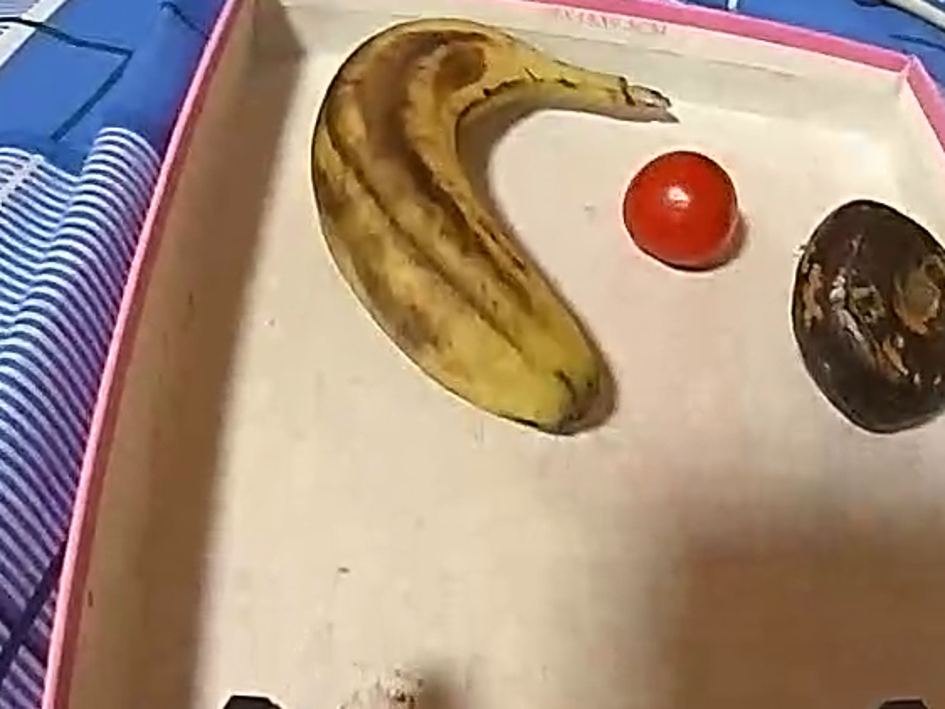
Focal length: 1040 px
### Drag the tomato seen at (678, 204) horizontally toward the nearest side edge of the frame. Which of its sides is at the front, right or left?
Right.

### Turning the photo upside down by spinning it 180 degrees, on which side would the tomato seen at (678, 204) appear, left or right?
Left.

